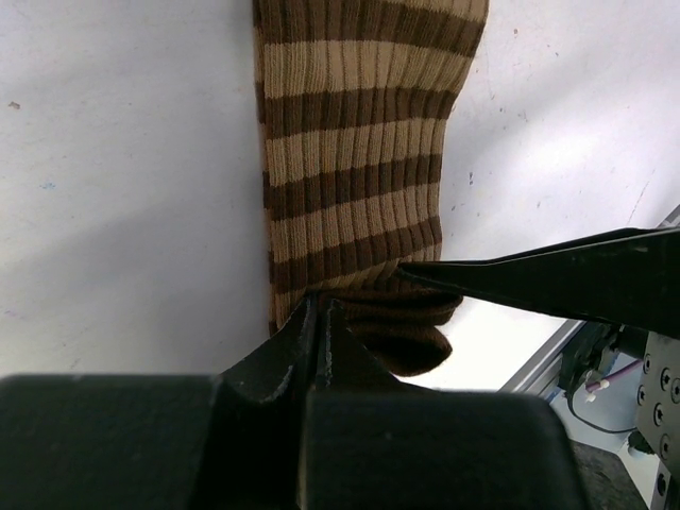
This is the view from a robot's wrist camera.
Q1. Give a pixel on a brown-and-tan striped sock, and its distance along the optical axis in inches.
A1. (352,159), 5.4 inches

